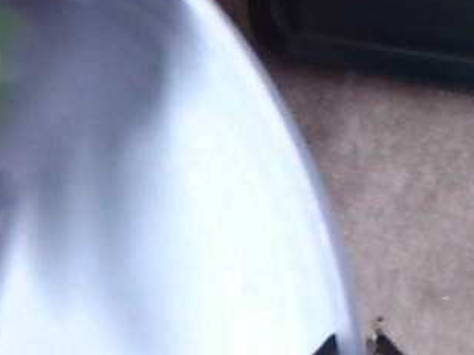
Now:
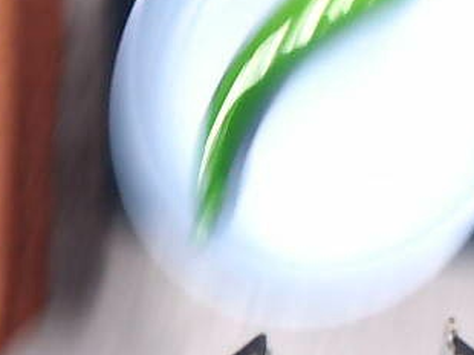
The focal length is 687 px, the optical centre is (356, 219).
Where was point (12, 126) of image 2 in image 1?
out of view
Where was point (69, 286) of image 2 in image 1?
hidden
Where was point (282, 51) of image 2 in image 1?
out of view
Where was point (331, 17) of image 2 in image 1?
out of view
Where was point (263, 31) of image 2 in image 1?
out of view
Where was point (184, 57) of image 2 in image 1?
out of view
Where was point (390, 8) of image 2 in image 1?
out of view
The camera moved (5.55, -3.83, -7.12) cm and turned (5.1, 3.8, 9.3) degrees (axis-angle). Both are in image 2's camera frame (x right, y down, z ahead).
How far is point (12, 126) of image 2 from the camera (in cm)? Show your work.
In image 1: out of view, so can't triangulate
Estimated depth ≈ 33.8 cm
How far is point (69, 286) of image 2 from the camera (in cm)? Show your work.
In image 1: hidden, so can't triangulate
Estimated depth ≈ 38.7 cm
